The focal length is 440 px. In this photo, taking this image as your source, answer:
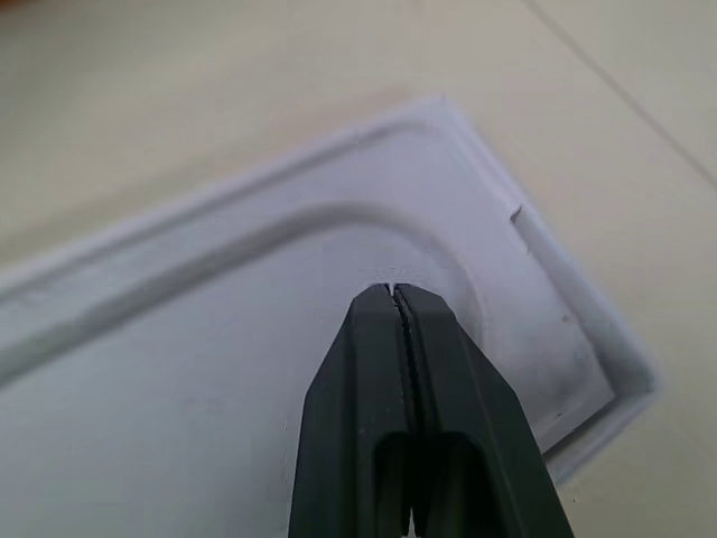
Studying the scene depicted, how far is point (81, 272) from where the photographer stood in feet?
0.346

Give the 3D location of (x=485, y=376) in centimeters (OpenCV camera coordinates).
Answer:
(2.0, 1.6, 6.7)

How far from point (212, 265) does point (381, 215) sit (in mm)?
44

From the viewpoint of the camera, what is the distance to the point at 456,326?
7.4 cm

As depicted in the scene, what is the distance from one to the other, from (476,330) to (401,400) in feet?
0.160

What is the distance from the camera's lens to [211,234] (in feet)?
0.370

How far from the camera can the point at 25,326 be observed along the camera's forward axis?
10.0cm

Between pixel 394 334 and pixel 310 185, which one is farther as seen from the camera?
pixel 310 185

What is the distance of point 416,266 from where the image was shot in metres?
0.110

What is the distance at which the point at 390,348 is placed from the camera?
0.227 ft

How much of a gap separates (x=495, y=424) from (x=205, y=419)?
6.4 cm

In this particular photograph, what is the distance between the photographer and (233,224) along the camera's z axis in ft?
0.373

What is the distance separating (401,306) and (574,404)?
48 mm

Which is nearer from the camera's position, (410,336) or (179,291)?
(410,336)

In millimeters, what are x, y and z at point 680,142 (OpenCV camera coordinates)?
(127, -49, 169)

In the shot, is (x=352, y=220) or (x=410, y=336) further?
(x=352, y=220)

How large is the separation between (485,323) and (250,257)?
5.9 cm

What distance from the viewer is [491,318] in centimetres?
10.6

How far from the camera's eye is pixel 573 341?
0.106 meters

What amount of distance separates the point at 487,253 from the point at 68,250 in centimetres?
10.5

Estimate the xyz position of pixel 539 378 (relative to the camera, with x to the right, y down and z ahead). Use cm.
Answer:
(4.2, 2.5, 9.8)
